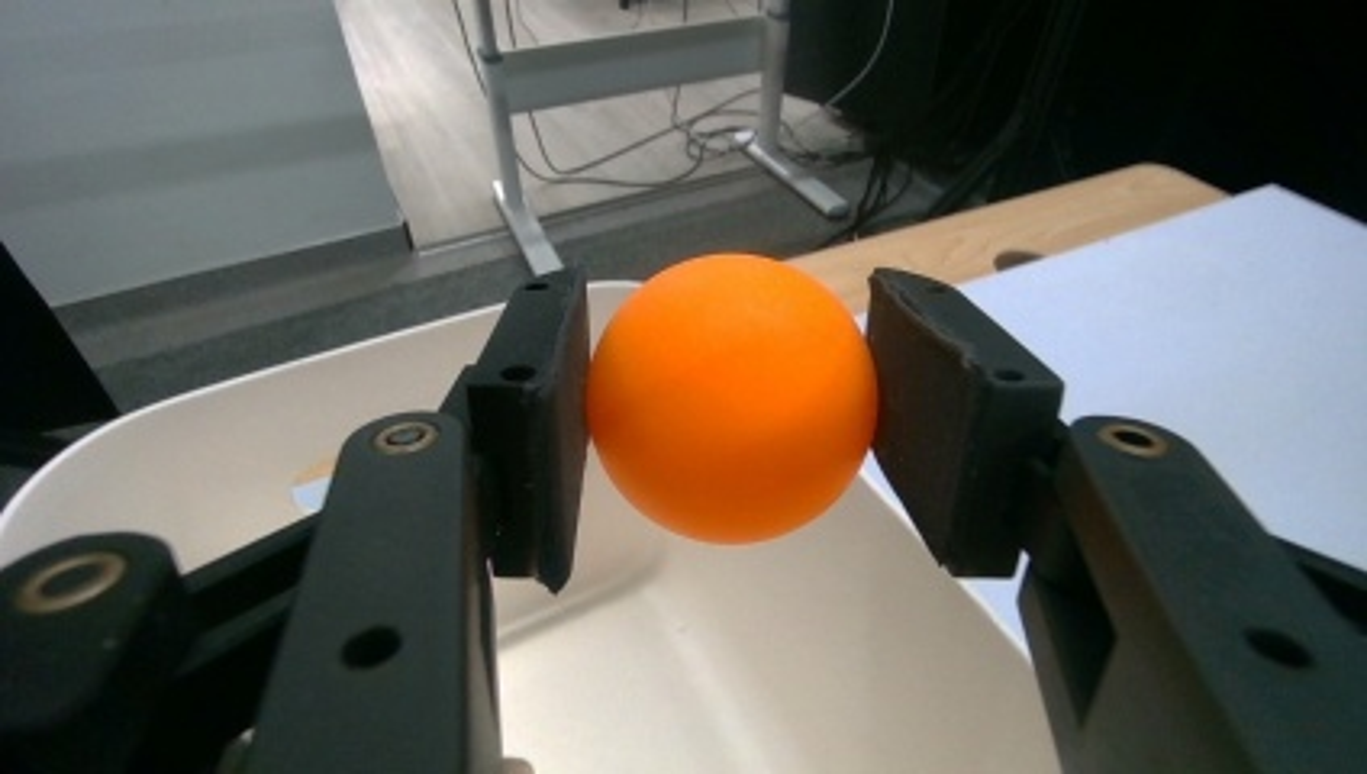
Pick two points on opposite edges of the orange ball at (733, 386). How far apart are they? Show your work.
Real size ≈ 4.5 cm
Endpoints: (733, 256), (733, 543)
Apparent size = 543 − 256 = 287 px
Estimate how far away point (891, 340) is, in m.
0.105
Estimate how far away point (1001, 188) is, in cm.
161.7
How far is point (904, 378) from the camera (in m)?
0.100
